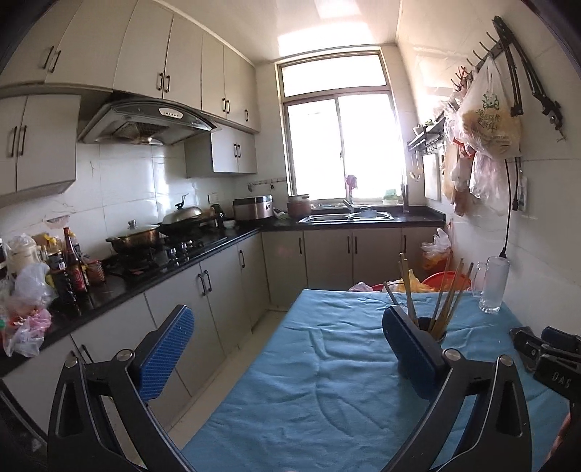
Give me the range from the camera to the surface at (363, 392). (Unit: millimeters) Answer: about 316 mm
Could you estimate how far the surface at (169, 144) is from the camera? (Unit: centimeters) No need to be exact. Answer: about 144 cm
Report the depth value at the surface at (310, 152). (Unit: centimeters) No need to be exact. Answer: about 214 cm
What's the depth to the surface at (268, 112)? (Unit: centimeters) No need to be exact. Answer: about 204 cm
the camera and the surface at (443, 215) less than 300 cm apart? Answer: yep
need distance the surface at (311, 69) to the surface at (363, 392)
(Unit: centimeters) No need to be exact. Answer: about 263 cm
